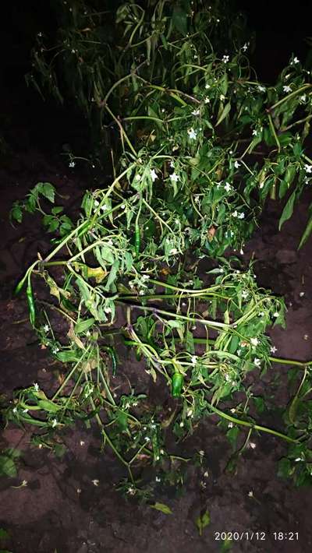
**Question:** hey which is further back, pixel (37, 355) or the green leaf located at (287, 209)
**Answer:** Pixel (37, 355)

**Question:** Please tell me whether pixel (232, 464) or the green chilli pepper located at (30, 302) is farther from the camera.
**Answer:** Pixel (232, 464)

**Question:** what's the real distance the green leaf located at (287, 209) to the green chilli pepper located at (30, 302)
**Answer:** 44 centimetres

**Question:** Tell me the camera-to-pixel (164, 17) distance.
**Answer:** 120 centimetres

